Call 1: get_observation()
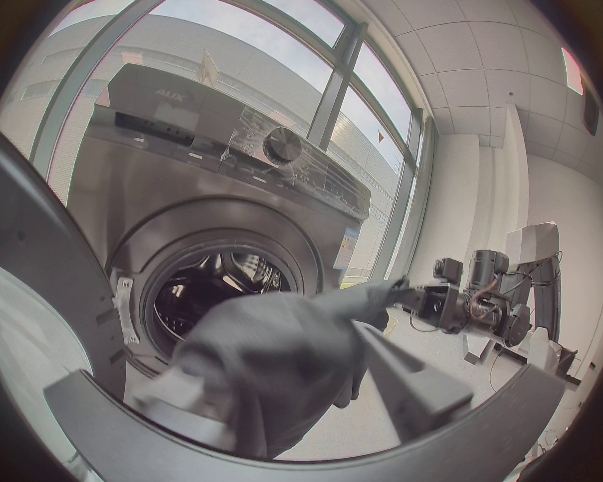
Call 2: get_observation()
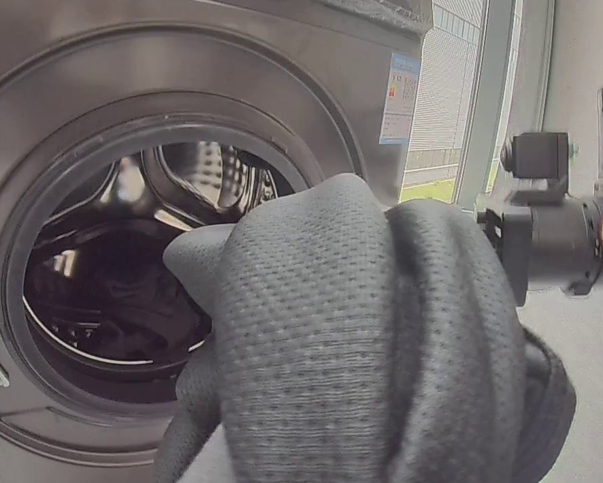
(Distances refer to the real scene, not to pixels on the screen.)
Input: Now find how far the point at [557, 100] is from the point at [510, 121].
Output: 13.3 inches
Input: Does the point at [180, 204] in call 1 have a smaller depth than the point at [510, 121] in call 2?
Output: yes
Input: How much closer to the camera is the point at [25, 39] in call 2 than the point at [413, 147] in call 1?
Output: 61.9 inches
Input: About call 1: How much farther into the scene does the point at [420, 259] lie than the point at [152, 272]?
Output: 61.9 inches
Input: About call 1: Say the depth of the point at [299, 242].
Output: 13.2 inches
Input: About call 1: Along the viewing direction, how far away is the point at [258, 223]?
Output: 10.9 inches
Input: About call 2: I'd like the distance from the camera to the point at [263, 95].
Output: 11.6 inches
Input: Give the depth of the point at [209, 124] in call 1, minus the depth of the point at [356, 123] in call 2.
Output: -7.8 inches
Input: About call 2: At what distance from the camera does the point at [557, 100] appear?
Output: 64.5 inches
